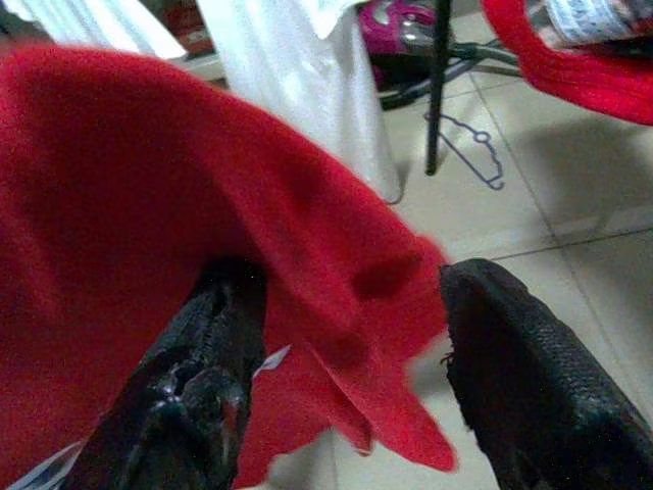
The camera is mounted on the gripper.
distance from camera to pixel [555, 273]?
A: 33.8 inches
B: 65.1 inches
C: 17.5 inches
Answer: A
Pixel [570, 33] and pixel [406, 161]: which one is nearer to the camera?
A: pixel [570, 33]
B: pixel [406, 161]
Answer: A
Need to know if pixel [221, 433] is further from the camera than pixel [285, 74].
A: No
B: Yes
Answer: A
